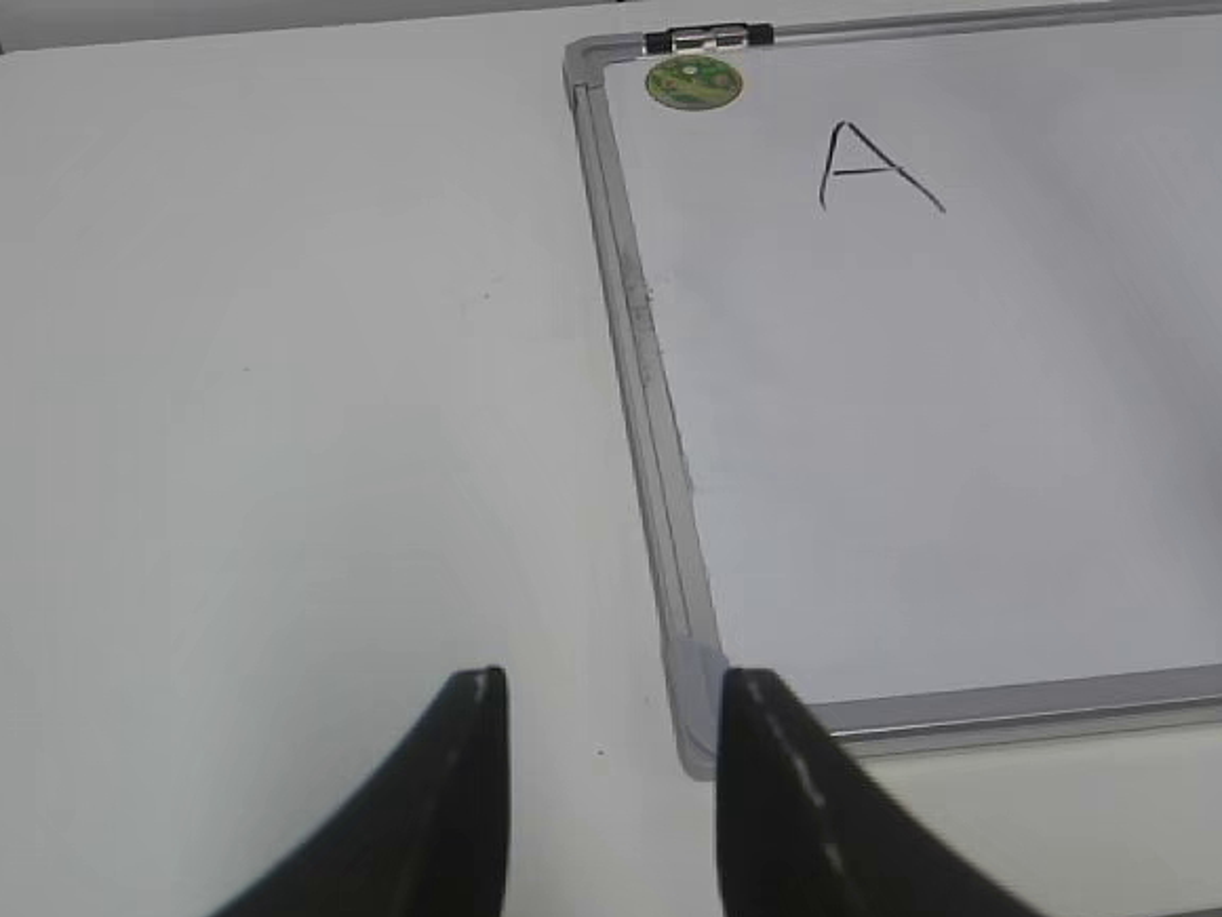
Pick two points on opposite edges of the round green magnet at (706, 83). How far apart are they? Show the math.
Physical size ≈ 5.5 cm
Edge pixels: (647, 83), (742, 83)
Apparent size = 742 - 647 = 95 px
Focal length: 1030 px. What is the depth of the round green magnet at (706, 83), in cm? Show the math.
Distance = focal length · physical size / apparent size = 1030 · 5.5 / 95 = 59.6 cm
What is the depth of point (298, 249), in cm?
53.2
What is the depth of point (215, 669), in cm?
38.5
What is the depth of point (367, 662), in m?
0.386
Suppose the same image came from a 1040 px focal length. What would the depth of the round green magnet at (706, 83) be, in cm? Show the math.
Distance = focal length · physical size / apparent size = 1040 · 5.5 / 95 = 60.2 cm
